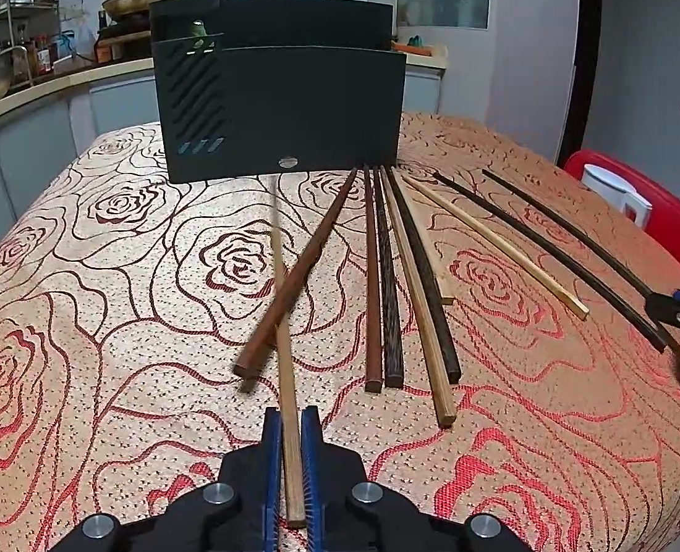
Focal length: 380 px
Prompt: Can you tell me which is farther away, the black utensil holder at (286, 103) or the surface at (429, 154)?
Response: The more distant is the surface at (429, 154).

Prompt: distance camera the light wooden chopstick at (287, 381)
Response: I'd estimate 141mm.

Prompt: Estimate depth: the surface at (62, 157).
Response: Somewhere near 886mm.

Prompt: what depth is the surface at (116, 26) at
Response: Its depth is about 911mm.

